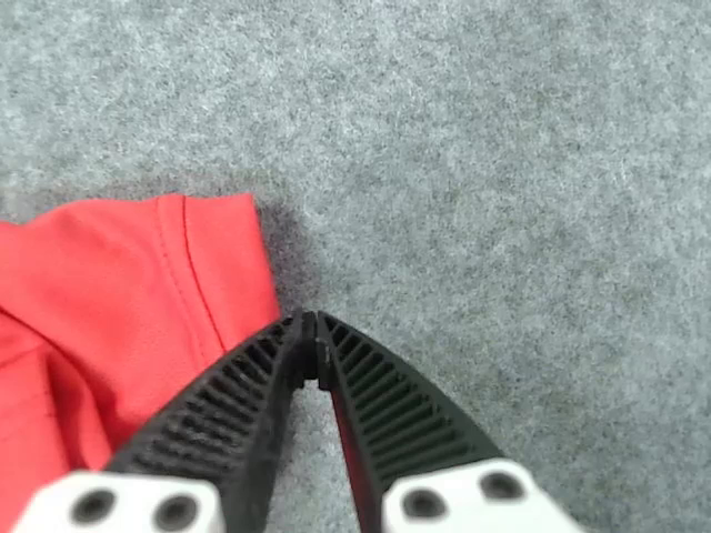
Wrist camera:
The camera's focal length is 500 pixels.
How much more depth does the point at x=270, y=251 have than the point at x=230, y=459? [inches] A rough figure will do.

3 inches

Tell me how far into the scene the red shirt seen at x=122, y=288 sits, measured from the camera. [inches] A rough figure will do.

6 inches

Find the depth of the point at x=62, y=493. [inches] A rough figure will do.

3 inches

Along the viewing direction, how far away is the point at x=593, y=101? [inches] A rough figure will do.

7 inches

Where along the depth axis is the point at x=606, y=414, counting from the camera? [inches] A rough figure will do.

6 inches

What's the camera depth reading for the point at x=504, y=215? [inches] A rough figure will do.

6 inches

